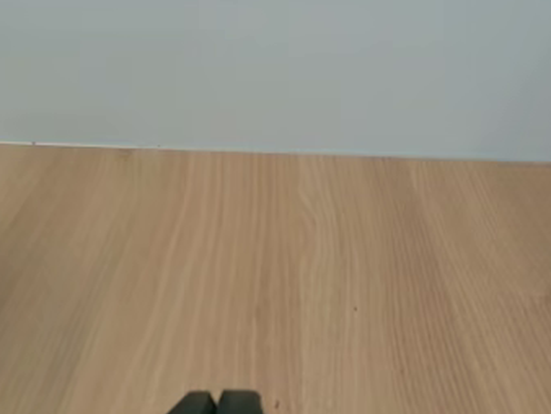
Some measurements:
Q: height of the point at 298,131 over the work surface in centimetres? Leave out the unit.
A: 1.6
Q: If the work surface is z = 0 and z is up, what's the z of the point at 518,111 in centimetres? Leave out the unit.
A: 3.9
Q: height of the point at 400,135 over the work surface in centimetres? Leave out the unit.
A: 1.6
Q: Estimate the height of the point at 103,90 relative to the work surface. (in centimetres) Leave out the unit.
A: 4.3
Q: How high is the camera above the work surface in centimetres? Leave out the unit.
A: 22.1
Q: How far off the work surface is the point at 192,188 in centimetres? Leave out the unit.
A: 0.0
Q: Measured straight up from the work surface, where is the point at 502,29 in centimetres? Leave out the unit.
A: 9.8
